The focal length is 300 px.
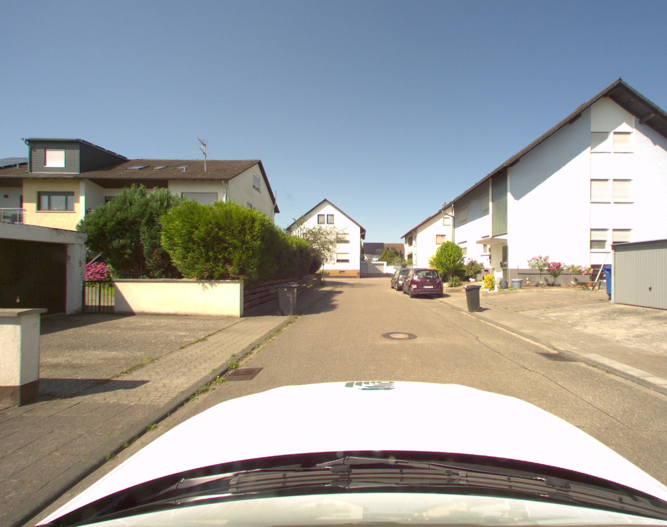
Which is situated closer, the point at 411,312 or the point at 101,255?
the point at 411,312

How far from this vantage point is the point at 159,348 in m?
6.12

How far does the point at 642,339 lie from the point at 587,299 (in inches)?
233

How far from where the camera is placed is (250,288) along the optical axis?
34.1 ft

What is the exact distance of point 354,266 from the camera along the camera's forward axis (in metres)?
44.2

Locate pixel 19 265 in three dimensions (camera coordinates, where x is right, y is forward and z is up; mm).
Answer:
(-8075, 8808, -54)

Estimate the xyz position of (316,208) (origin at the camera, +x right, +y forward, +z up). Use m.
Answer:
(-2.18, 44.85, 7.94)

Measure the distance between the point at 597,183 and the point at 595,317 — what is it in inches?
483

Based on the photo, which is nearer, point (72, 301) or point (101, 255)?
point (72, 301)

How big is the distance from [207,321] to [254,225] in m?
3.08

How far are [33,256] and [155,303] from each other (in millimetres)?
3111

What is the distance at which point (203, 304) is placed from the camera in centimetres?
978

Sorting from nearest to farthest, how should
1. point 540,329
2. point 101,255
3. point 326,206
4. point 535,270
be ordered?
point 540,329, point 101,255, point 535,270, point 326,206

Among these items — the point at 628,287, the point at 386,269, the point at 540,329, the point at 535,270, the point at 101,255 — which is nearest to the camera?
the point at 540,329

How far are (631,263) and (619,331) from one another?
4.25m

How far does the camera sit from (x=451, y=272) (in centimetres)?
2042

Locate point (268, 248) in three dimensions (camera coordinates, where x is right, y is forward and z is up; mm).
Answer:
(-2247, 11150, 535)

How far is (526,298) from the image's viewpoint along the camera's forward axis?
41.3 ft

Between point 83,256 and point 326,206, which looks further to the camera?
point 326,206

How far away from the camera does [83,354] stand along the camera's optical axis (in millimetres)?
5723

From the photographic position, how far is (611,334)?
6.37 meters

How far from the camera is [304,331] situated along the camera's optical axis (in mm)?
7504

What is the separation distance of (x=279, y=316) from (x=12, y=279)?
6670 millimetres
